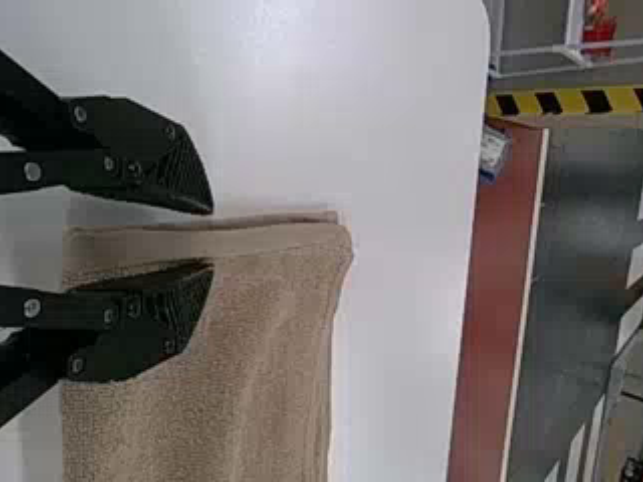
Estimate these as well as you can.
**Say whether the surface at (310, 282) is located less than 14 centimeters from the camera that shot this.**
No

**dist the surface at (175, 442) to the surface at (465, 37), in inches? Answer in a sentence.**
The segment joining the surface at (175, 442) and the surface at (465, 37) has a length of 14.7 inches.

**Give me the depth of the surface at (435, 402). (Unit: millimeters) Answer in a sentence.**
The depth of the surface at (435, 402) is 439 millimeters.

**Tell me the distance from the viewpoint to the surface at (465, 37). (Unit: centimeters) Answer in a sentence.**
The range from the camera to the surface at (465, 37) is 36.9 centimeters.

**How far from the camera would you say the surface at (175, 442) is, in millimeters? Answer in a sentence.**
The surface at (175, 442) appears at a camera distance of 229 millimeters.

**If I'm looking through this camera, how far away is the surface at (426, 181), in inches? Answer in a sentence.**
From the lens, the surface at (426, 181) is about 14.4 inches away.

